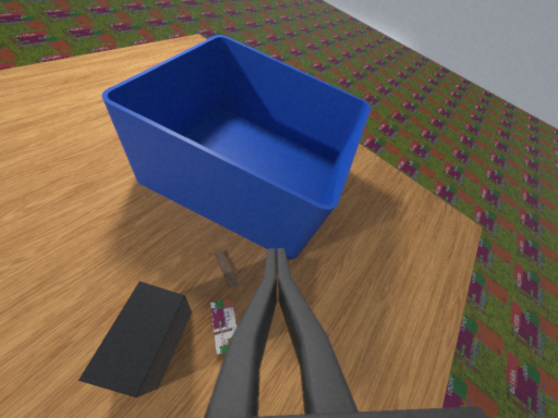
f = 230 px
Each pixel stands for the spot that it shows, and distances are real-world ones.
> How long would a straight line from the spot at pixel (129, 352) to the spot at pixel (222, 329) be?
12 centimetres
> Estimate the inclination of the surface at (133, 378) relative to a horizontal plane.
0 deg
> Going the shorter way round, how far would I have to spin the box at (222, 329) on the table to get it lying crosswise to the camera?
74 deg
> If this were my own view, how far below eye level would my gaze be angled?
54 deg
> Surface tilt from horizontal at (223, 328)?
0 deg
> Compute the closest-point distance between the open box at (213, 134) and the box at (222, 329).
10 centimetres
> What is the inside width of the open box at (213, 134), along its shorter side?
29 centimetres
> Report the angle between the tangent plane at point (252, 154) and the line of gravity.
90 deg
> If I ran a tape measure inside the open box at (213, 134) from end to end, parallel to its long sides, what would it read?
33 centimetres
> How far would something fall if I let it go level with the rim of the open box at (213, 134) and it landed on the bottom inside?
16 centimetres
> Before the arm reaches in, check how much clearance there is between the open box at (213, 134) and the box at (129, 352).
14 centimetres
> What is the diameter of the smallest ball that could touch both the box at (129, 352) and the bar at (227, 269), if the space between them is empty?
6 centimetres
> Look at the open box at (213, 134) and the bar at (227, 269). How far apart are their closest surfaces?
4 centimetres
